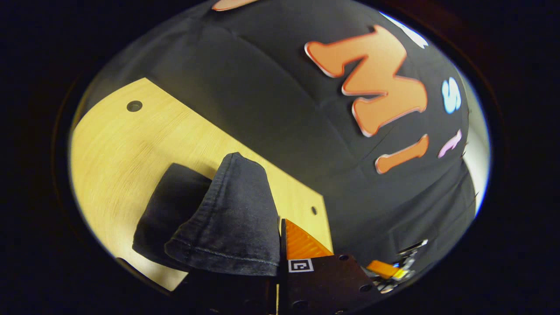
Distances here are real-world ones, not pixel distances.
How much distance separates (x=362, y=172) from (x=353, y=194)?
0.154 meters

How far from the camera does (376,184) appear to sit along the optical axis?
0.541 meters

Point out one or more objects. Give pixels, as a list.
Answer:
- pale wooden table [131,144]

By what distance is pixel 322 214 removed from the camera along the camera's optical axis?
73.0 cm

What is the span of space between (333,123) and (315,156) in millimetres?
184

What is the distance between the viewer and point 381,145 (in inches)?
17.41

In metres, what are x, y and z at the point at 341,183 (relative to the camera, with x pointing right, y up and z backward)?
(0.320, -0.135, -0.659)

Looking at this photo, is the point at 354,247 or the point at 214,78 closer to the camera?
the point at 214,78

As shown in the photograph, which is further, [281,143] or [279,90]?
[281,143]

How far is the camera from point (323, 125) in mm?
443

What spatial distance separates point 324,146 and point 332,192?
0.365 m

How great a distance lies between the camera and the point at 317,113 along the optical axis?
410 mm

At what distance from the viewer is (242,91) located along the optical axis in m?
0.371

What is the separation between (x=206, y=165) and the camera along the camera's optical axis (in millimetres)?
357

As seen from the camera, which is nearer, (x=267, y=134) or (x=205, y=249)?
(x=205, y=249)

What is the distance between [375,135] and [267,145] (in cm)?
42.2

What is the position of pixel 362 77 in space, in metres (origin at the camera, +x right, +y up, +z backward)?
(0.223, 0.256, -0.265)

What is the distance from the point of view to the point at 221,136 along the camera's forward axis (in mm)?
475
